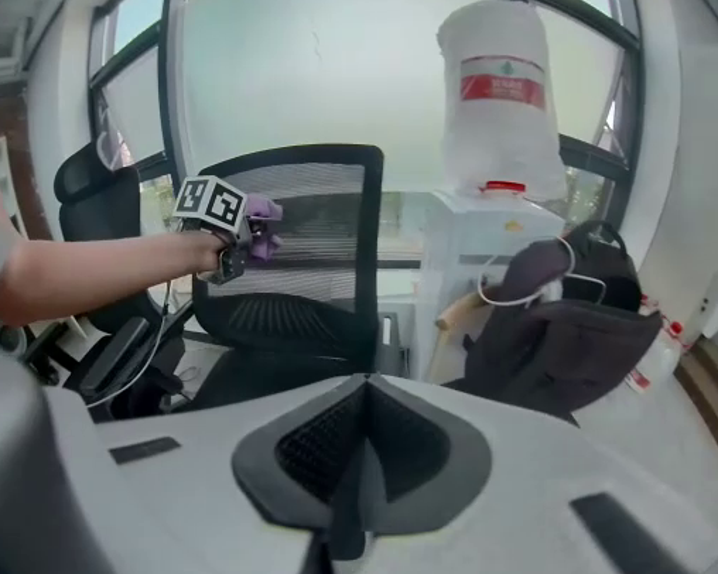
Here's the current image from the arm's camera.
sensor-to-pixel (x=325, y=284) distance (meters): 0.444
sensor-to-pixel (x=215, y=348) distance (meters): 1.227
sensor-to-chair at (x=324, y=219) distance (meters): 0.421
